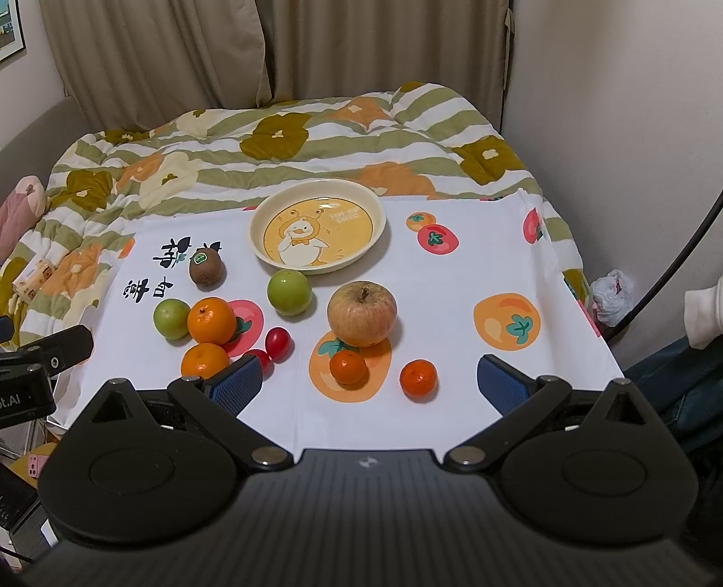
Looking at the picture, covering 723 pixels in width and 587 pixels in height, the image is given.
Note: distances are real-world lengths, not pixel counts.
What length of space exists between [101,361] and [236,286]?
238 millimetres

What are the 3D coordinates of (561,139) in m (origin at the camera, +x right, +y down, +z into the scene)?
(0.677, -0.486, 0.953)

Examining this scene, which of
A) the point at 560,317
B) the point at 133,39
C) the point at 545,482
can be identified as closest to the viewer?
the point at 545,482

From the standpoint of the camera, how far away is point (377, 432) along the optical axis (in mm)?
312

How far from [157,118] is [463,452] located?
188.0 centimetres

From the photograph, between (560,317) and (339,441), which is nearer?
(339,441)

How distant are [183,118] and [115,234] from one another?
718 mm

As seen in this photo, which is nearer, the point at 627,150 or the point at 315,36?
the point at 627,150

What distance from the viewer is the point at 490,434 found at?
0.064 metres

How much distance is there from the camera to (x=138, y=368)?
356 mm

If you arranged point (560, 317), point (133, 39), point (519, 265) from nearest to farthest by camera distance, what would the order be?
point (560, 317), point (519, 265), point (133, 39)

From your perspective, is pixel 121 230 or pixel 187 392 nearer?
pixel 187 392

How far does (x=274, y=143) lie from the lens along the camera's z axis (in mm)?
1026

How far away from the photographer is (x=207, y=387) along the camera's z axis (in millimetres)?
93

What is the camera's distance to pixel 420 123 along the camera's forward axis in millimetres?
1108

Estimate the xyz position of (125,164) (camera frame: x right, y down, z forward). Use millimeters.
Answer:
(-989, -472, 1059)

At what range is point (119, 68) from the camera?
3.379 feet

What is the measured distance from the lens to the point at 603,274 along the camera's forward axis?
82.9 cm

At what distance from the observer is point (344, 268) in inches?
17.82

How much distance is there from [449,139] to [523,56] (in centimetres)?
56.4

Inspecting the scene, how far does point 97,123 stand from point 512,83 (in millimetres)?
2087

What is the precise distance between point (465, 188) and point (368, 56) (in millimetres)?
852

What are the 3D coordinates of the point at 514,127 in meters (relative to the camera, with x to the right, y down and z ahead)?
(0.658, -0.672, 1.280)
